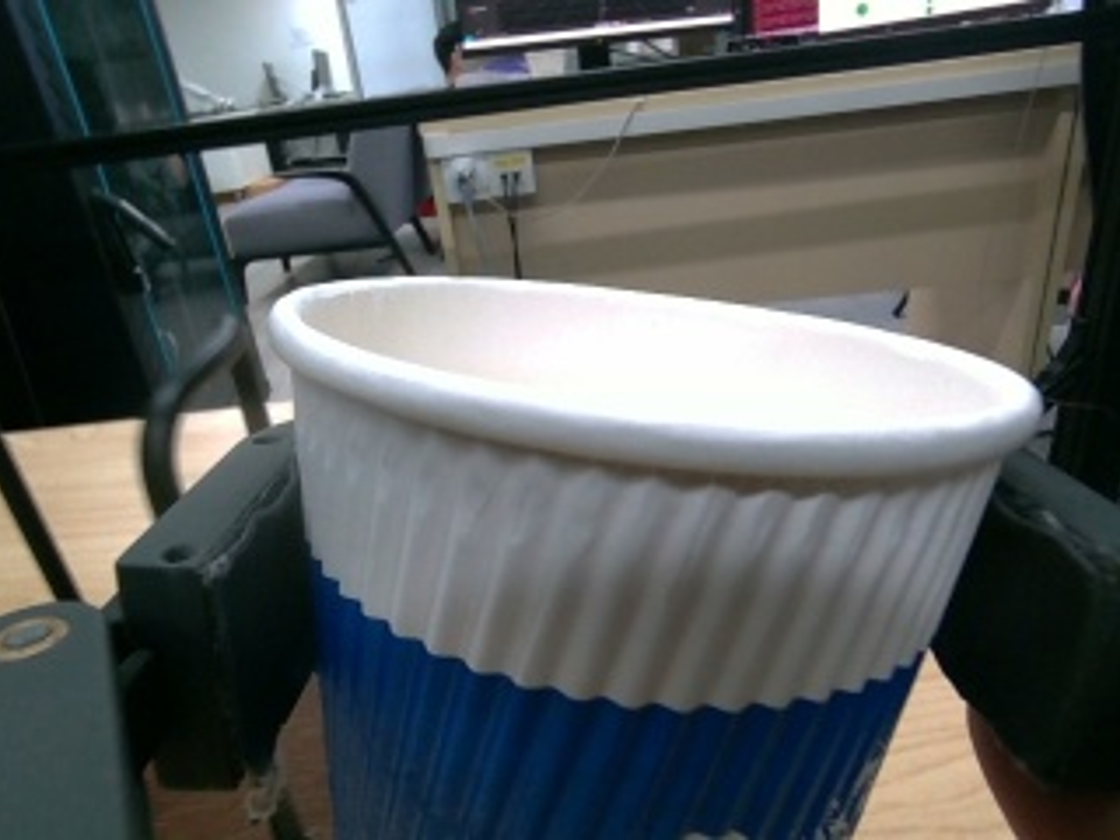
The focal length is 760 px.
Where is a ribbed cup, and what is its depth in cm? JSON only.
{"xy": [635, 579], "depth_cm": 5.4}
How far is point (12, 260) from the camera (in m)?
1.221
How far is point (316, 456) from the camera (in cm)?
6.6
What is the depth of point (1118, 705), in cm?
6.6
